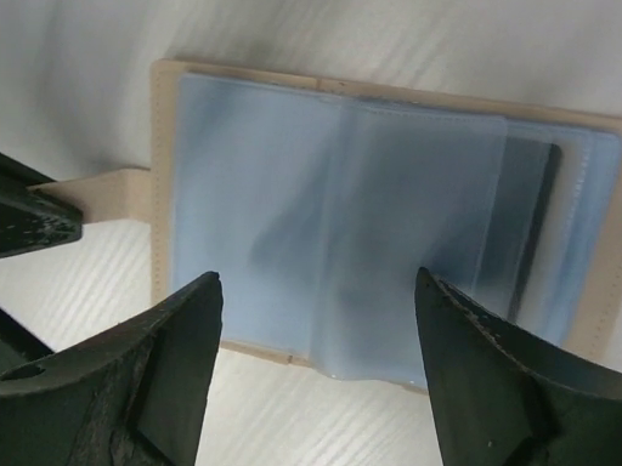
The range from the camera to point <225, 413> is 20.9 cm.
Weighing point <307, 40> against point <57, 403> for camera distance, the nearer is point <57, 403>.
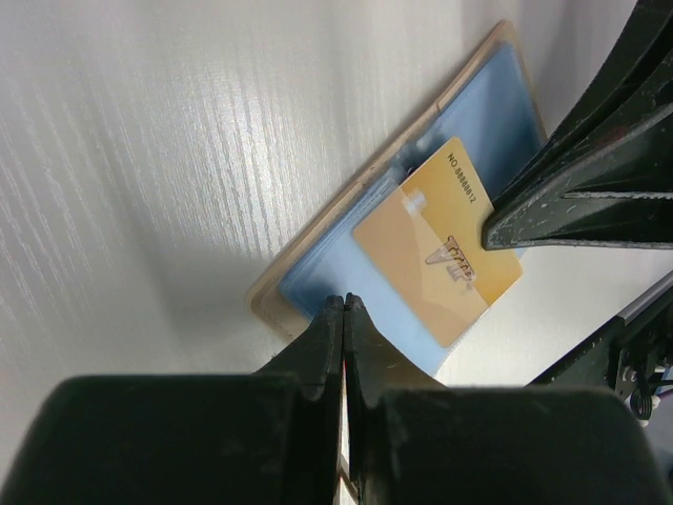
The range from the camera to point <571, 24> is 19.9 cm.
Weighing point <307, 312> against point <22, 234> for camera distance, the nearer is point <22, 234>.
